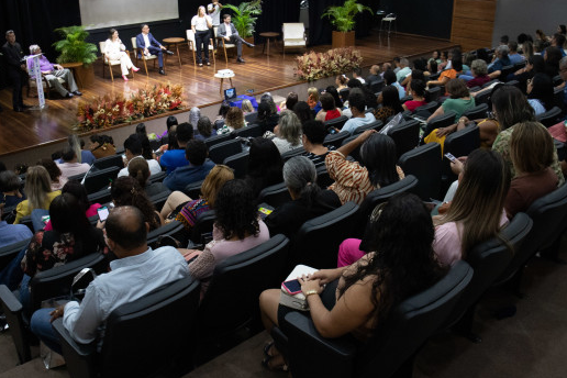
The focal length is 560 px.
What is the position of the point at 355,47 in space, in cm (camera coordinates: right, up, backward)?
(180, 354, -1394)

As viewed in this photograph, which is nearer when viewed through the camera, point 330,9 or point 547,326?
point 547,326

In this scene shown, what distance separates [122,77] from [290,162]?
8862 millimetres

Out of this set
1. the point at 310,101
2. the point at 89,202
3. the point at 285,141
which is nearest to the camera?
the point at 89,202

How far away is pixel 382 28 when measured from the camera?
15966mm

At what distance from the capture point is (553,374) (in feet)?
8.74

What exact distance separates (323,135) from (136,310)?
2.30 meters

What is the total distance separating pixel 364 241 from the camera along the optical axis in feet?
7.93

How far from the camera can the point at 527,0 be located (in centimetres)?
1274

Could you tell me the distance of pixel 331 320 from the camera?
6.61 ft

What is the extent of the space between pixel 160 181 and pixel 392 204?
2893 millimetres

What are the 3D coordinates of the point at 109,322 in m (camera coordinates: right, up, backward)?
(-0.66, -0.50, -2.14)

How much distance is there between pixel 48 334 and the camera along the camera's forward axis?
271cm

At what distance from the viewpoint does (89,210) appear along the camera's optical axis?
3927mm

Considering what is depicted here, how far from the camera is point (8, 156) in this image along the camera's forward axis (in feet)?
24.2

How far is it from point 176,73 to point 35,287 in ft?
29.5

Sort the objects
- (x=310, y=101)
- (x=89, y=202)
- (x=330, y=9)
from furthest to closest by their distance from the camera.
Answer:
(x=330, y=9)
(x=310, y=101)
(x=89, y=202)

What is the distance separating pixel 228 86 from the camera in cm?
1015

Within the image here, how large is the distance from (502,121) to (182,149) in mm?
2625

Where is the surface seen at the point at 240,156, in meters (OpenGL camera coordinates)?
(-0.37, 0.28, -4.80)

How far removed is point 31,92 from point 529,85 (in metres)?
8.36

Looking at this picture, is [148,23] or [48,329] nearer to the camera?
[48,329]

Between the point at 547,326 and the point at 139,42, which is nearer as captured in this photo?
the point at 547,326
